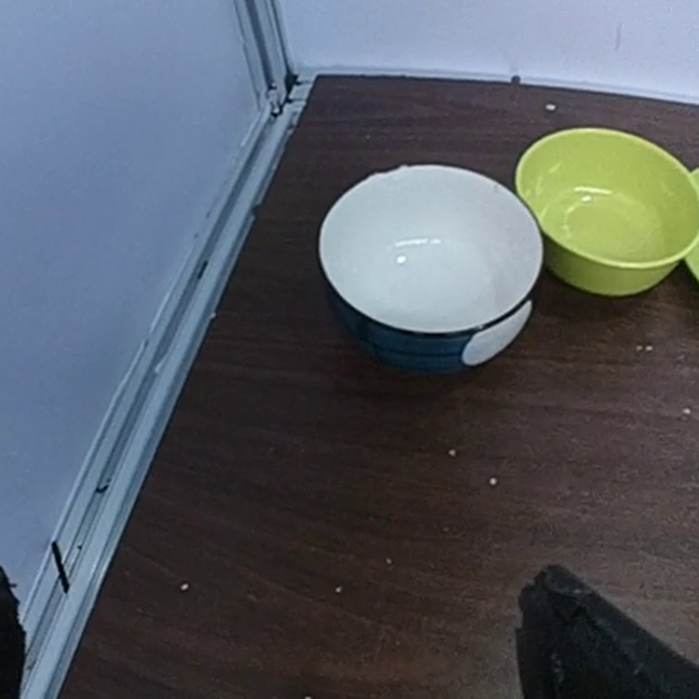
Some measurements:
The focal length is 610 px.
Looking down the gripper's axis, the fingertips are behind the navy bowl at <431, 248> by 254 millimeters.
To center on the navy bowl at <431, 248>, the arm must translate right.
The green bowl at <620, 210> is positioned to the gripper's right.
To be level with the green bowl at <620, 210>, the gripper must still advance 265 millimeters.
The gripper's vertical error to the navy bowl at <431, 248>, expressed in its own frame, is 29 millimeters down.
